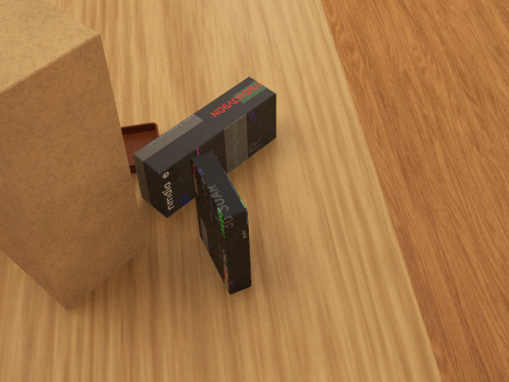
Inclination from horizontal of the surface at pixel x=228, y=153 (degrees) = 90
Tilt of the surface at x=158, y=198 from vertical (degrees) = 0
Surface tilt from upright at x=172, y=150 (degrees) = 90
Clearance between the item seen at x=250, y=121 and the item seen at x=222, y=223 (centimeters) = 3.0
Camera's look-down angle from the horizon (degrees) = 49
